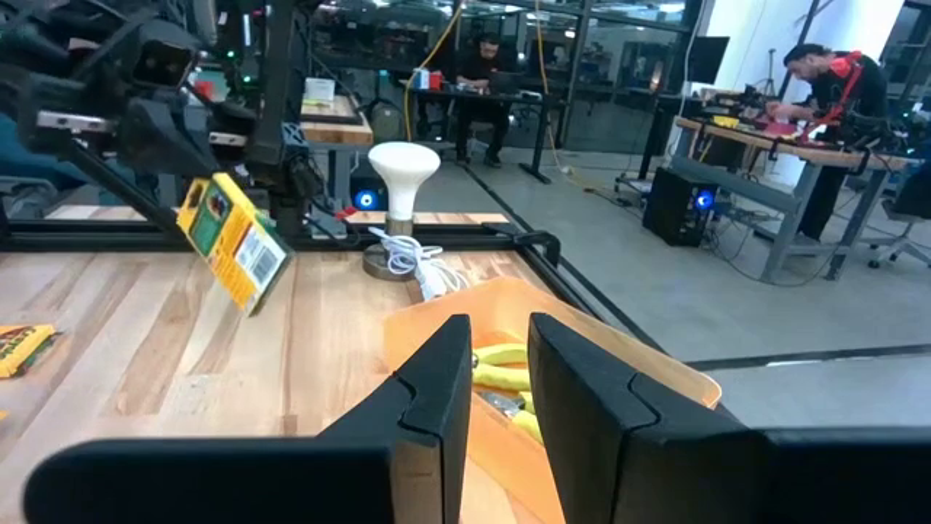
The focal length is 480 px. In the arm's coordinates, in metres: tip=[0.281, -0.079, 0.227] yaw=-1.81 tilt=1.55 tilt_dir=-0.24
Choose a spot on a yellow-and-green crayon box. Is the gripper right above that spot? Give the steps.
Yellow-and-green crayon box: at (227, 227)
Spot straight below the gripper: below the picture
Offset right in the picture ≈ -0.184 m
Offset up in the picture ≈ 0.243 m
Picture right, in the arm's axes = (cos(yaw), sin(yaw)) = (cos(-1.81), sin(-1.81)) = (-0.237, -0.972)
Picture up, in the arm's axes = (-sin(yaw), cos(yaw)) = (0.972, -0.237)
Move = offset right × picture right + offset up × picture up = -0.184 × (-0.237, -0.972) + 0.243 × (0.972, -0.237) = (0.280, 0.121) m
Goal = tip + move = (0.281, -0.079) + (0.280, 0.121) = (0.561, 0.042) m
Length of the move = √(0.280² + 0.121²) = 0.305 m
Lined up (within 0.02 m)? 0.305 ≥ 0.02, so no
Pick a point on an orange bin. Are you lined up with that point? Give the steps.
Orange bin: at (499, 303)
Spot straight below the gripper: below the picture
Offset right in the picture ≈ 0.046 m
Offset up in the picture ≈ 0.395 m
Picture right, in the arm's axes = (cos(yaw), sin(yaw)) = (cos(-1.81), sin(-1.81)) = (-0.237, -0.972)
Picture up, in the arm's axes = (-sin(yaw), cos(yaw)) = (0.972, -0.237)
Move = offset right × picture right + offset up × picture up = 0.046 × (-0.237, -0.972) + 0.395 × (0.972, -0.237) = (0.373, -0.138) m
Goal = tip + move = (0.281, -0.079) + (0.373, -0.138) = (0.654, -0.217) m
Length of the move = √(0.373² + (-0.138)²) = 0.398 m
Lined up (within 0.02 m)? 0.398 ≥ 0.02, so no
